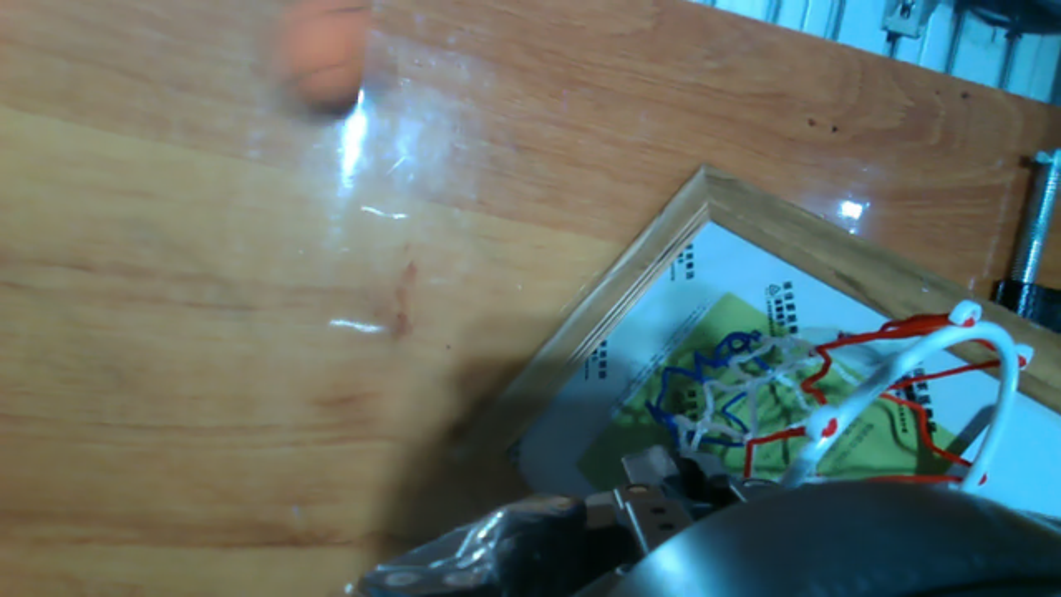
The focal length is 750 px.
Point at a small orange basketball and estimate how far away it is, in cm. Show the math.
Location: (337, 65)
Edges: (277, 55), (363, 55)
Apparent size = 363 - 277 = 86 px
Physical size ≈ 5.1 cm
Distance from the camera = focal length · physical size / apparent size = 750 · 5.1 / 86 = 44.5 cm
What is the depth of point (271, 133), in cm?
45.8
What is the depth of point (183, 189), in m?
0.45
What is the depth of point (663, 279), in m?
0.47
